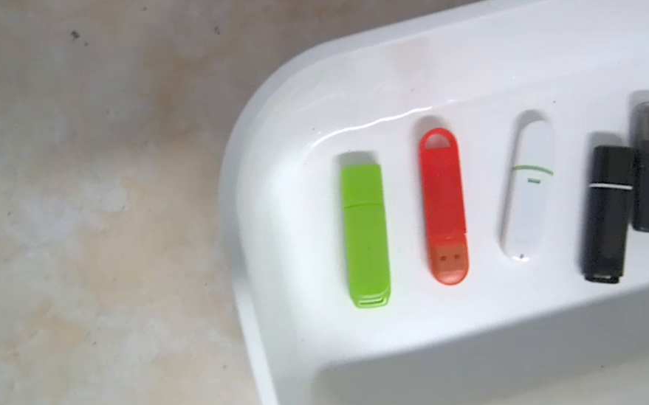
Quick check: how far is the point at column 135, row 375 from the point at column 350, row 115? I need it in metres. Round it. roughly 0.14 m
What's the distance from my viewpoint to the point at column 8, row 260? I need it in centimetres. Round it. 23 cm.
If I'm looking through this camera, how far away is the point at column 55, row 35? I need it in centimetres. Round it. The depth is 23 cm.
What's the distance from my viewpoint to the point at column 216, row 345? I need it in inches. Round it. 9 in from the camera.
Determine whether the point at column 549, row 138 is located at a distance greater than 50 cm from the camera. no
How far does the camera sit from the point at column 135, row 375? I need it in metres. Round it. That's 0.23 m.
